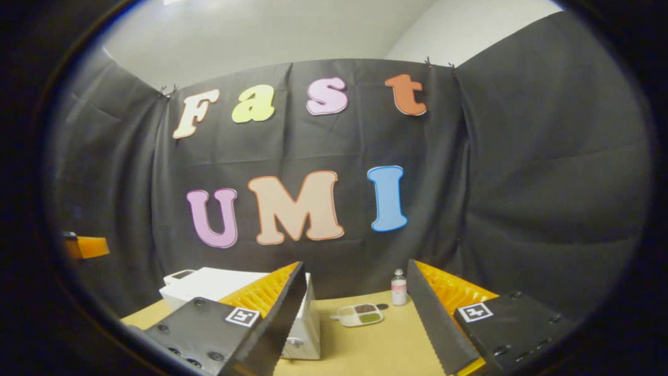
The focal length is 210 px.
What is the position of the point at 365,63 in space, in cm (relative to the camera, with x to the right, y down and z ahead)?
(15.4, -77.8, 89.5)

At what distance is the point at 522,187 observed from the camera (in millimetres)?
517

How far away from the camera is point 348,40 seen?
1783 mm

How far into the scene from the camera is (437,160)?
32.85 inches

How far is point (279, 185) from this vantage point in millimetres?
833

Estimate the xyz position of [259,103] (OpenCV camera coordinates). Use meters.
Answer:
(-0.380, -0.464, 0.867)

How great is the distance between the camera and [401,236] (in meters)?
0.850

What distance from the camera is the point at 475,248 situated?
2.477 ft

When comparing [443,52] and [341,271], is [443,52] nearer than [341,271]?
No

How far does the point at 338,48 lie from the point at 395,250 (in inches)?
100.27

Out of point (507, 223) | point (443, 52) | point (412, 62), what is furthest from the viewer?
point (443, 52)

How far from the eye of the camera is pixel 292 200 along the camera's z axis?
2.731ft

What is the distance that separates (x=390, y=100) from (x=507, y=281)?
111.9 cm

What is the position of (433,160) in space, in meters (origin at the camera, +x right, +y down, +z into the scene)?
(0.462, -0.142, 0.845)

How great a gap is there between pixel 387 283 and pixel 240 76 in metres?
1.465

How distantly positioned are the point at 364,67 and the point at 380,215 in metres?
0.882

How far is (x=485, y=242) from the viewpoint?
697 millimetres

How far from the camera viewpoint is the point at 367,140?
0.861 meters

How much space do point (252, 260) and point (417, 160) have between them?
0.921 metres

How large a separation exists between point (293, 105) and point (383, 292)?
1.090 meters

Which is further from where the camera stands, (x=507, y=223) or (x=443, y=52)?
(x=443, y=52)

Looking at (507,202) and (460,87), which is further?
(460,87)

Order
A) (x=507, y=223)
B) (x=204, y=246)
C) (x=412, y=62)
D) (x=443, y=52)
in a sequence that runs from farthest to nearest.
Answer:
(x=443, y=52) → (x=412, y=62) → (x=204, y=246) → (x=507, y=223)
